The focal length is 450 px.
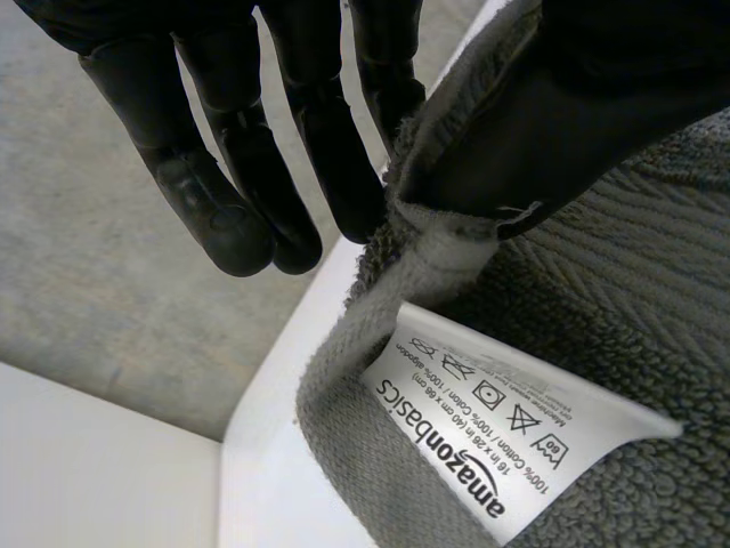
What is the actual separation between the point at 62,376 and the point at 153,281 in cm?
14.3

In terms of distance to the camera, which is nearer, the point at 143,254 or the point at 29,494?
the point at 29,494

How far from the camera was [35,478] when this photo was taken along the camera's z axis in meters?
0.355

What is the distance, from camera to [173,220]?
1.541 ft

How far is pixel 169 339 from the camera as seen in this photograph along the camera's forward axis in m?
0.500

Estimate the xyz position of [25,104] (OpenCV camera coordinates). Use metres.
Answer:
(-0.313, -0.159, 0.408)

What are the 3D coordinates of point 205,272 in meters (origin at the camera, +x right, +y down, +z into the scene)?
(-0.176, -0.006, 0.491)

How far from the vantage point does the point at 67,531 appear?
1.082ft

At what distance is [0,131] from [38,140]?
0.096 ft

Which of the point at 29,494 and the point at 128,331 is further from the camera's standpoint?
the point at 128,331

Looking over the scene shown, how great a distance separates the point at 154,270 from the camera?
47.7 cm

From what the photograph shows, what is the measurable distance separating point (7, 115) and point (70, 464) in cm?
31.9

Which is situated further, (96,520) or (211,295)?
(211,295)

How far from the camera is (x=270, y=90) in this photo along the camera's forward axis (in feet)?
1.512

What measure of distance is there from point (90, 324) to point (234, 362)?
0.156m

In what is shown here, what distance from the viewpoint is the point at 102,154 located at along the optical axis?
435mm

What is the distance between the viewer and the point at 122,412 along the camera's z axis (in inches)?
18.87

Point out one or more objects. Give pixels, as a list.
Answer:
- sewn-in white label (502,440)
- towel (650,285)
